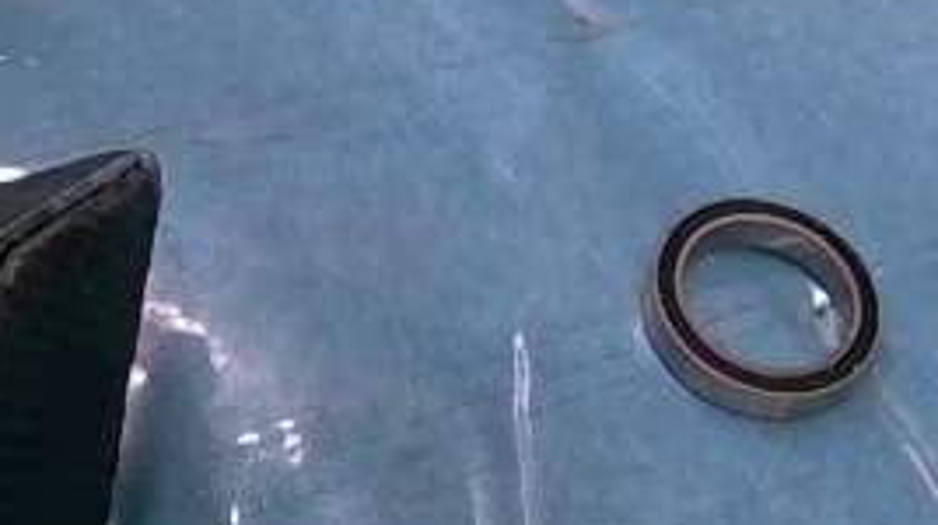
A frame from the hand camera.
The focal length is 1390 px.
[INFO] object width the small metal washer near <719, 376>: 2 centimetres.
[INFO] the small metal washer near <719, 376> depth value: 11 centimetres.
